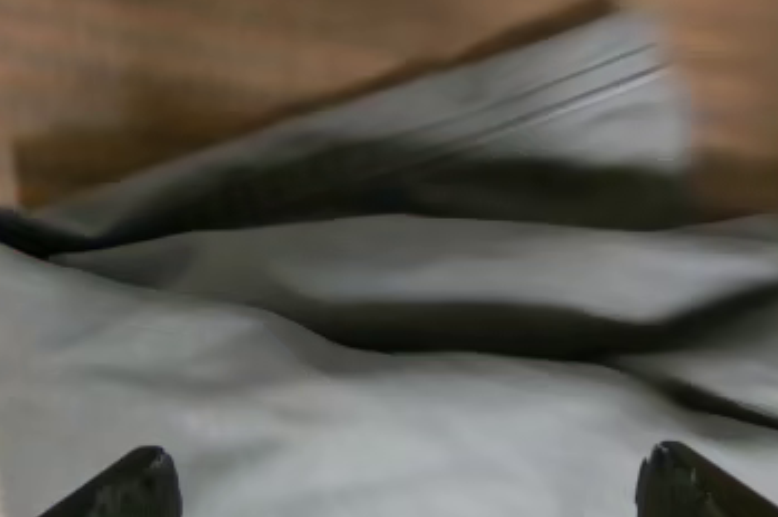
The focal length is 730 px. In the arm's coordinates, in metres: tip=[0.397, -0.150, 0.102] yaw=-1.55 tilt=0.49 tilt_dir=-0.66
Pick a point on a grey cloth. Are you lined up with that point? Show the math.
Grey cloth: at (409, 306)
Spot straight below the gripper: (284, 323)
Gap right in the picture ≈ 0.036 m
Gap up in the picture ≈ 0.002 m
Picture right, in the arm's axes = (cos(yaw), sin(yaw)) = (cos(-1.55), sin(-1.55)) = (0.021, -1.000)
Picture up, in the arm's axes = (-sin(yaw), cos(yaw)) = (1.000, 0.021)
Move = gap right × picture right + gap up × picture up = 0.036 × (0.021, -1.000) + 0.002 × (1.000, 0.021) = (0.003, -0.036) m
New position = tip + move = (0.397, -0.150) + (0.003, -0.036) = (0.400, -0.186) m
Distance to move = √(0.003² + (-0.036)²) = 0.036 m
Lined up (within 0.02 m)? 0.036 ≥ 0.02, so no
